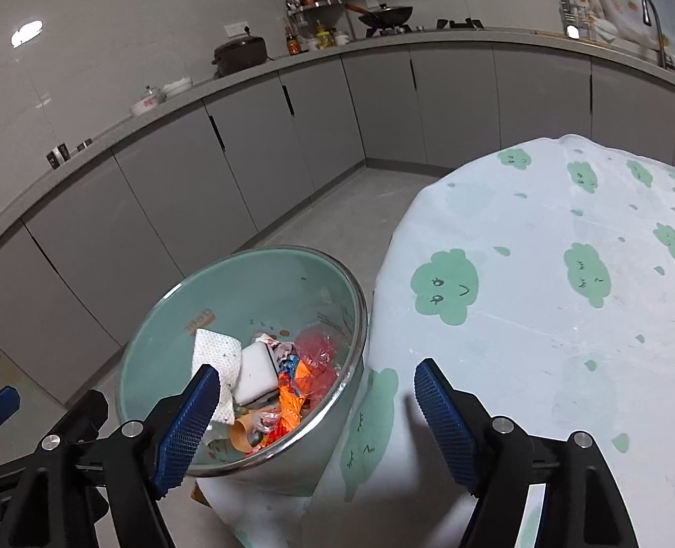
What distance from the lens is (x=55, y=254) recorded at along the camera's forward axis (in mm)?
701

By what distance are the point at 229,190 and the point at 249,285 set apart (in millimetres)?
985

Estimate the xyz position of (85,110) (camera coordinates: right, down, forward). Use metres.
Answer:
(-1.168, -0.805, 0.954)

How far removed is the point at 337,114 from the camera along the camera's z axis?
4.840 ft

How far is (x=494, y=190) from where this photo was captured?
0.266m

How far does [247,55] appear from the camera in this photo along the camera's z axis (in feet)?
3.896

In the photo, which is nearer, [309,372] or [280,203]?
[309,372]

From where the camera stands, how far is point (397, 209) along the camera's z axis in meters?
1.407

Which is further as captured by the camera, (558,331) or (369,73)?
(369,73)

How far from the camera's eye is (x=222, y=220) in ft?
3.921

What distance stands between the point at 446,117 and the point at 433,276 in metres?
1.376

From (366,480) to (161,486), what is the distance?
99 millimetres

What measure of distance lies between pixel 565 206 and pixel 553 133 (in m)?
1.130

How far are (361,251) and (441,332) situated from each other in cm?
107.8

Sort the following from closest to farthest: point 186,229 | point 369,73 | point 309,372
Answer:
point 309,372, point 186,229, point 369,73

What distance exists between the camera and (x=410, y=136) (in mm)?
1472

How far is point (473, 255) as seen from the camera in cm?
20.8

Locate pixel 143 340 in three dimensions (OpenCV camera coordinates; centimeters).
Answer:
(-18.3, 6.1, 24.7)

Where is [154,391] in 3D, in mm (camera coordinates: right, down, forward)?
(-169, 109, 237)

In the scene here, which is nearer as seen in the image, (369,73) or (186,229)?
(186,229)

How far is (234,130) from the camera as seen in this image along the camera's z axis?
1.096 meters

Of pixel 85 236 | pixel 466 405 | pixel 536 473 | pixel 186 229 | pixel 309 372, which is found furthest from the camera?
pixel 186 229

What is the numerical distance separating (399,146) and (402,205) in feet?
1.287
